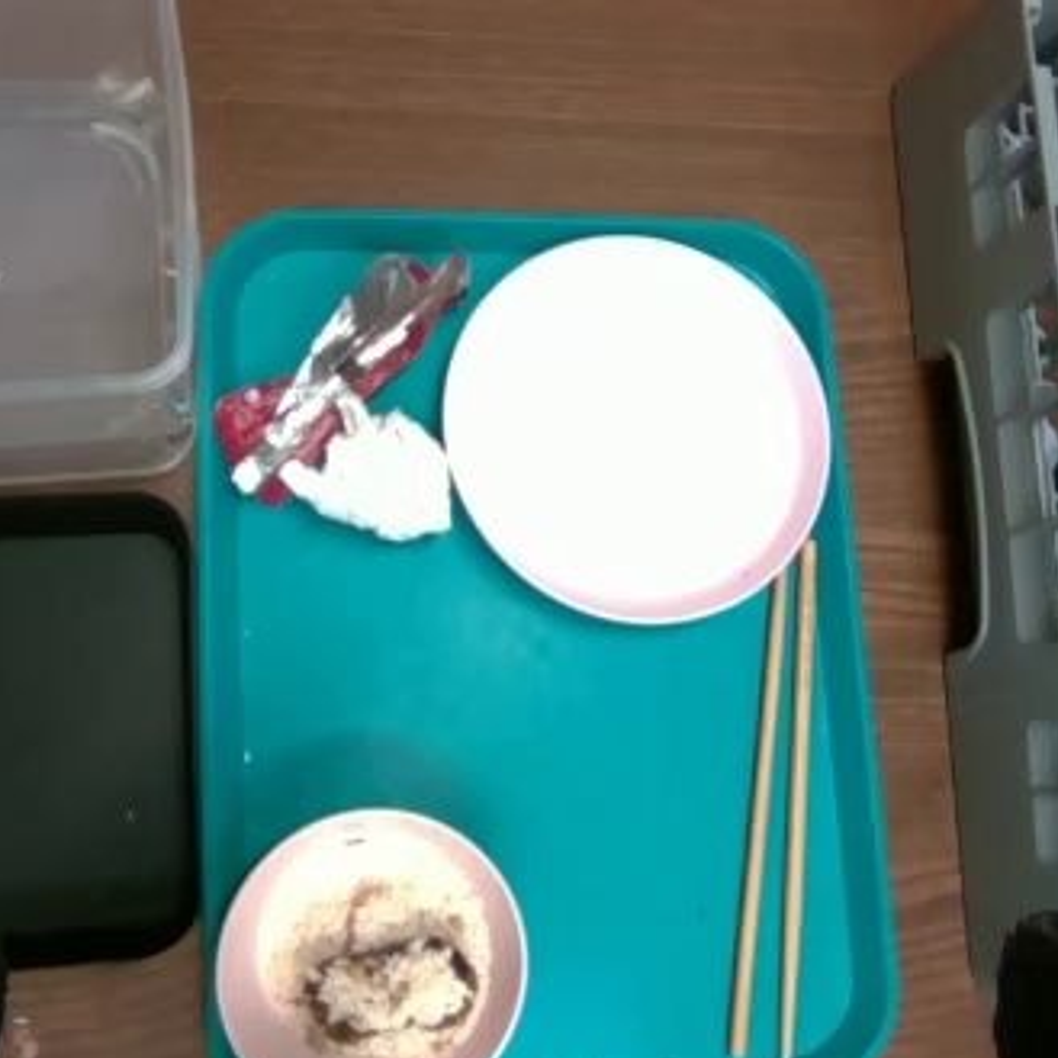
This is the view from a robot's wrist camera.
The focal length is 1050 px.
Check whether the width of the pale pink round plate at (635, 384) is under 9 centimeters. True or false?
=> False.
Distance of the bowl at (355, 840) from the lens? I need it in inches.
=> 16.7 inches.
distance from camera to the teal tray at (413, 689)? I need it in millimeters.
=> 471 millimeters.
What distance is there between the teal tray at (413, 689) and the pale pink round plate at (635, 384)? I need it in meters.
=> 0.181 meters.
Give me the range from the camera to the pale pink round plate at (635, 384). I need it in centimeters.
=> 50.5 centimeters.
